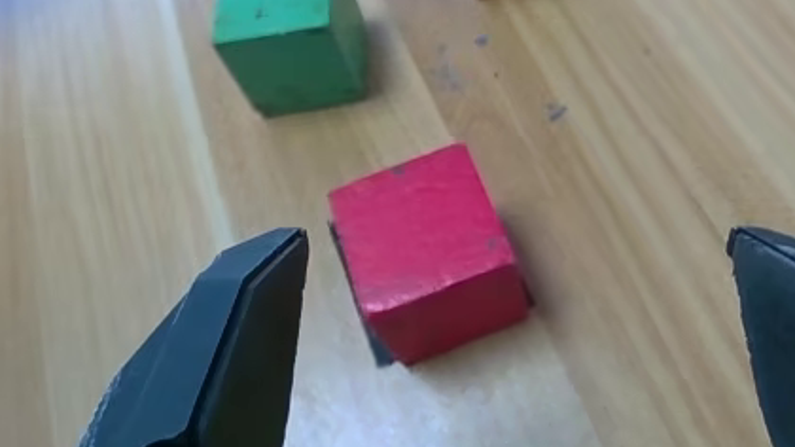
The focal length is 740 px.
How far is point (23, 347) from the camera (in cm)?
24.6
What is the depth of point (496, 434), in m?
0.206
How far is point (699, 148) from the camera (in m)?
0.239
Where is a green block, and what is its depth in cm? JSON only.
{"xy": [288, 36], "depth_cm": 24.6}
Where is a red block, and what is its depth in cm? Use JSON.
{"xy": [436, 279], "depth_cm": 18.9}
